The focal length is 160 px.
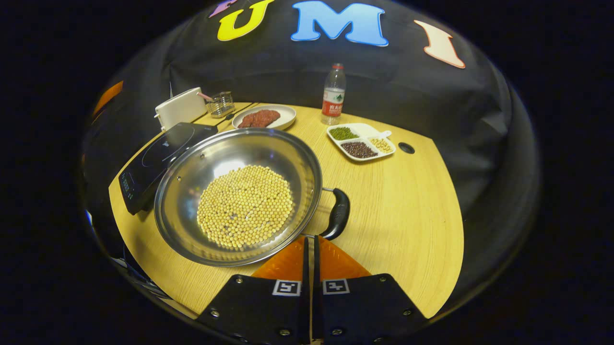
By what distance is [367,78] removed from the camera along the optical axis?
382 millimetres

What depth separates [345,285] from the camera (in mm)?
61

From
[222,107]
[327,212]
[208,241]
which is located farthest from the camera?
[222,107]

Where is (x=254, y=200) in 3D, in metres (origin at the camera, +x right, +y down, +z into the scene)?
(-0.084, 0.044, 0.230)

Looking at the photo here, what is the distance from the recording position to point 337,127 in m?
0.41

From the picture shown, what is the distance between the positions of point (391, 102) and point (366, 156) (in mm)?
292

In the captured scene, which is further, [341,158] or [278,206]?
[341,158]

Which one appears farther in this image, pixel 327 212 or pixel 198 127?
pixel 198 127

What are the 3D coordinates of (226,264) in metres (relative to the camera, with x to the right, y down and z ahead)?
(-0.078, 0.096, 0.109)

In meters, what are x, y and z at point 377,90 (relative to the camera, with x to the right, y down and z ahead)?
(0.230, -0.324, 0.400)

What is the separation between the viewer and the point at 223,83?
1.795 ft

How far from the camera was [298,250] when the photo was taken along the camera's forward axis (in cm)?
11.4

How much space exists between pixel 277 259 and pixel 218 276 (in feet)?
0.50

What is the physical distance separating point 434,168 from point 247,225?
459mm

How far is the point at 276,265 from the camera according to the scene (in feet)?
0.30

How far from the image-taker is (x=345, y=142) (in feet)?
1.17

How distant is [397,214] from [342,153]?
199 mm

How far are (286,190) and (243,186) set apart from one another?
7.6cm

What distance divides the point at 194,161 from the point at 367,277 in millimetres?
316

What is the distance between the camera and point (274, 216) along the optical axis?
0.695 feet

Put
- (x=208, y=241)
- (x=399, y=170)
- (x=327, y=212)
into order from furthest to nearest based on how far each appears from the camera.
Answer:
1. (x=399, y=170)
2. (x=327, y=212)
3. (x=208, y=241)

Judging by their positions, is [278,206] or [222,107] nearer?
[278,206]

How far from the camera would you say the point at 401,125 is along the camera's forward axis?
0.46m
